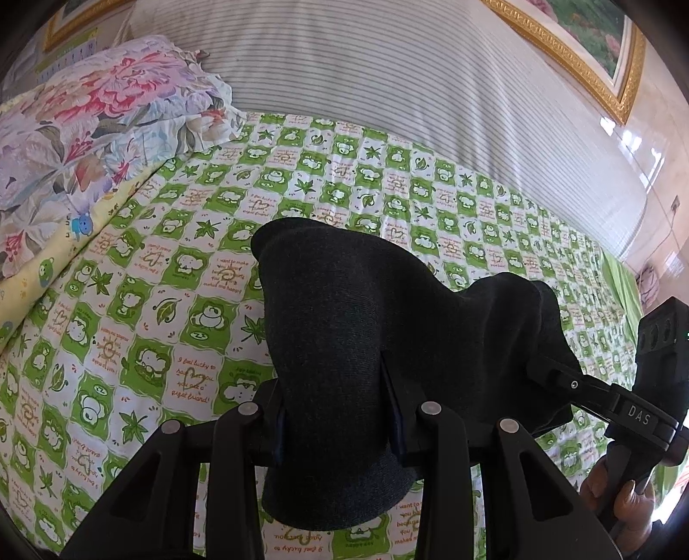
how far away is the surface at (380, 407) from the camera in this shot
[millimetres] It's roughly 90 mm from the lens.
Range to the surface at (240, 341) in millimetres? The depth is 188 mm.
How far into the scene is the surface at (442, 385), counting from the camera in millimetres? Close to 130 mm.
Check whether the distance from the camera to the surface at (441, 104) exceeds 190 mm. yes
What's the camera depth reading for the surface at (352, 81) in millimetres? Close to 325 mm.
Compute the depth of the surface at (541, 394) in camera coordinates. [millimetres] Depth: 135 mm.
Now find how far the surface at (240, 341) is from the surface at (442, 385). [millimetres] I get 143 mm.
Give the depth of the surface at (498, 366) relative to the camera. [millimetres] Somewhere near 139 mm.
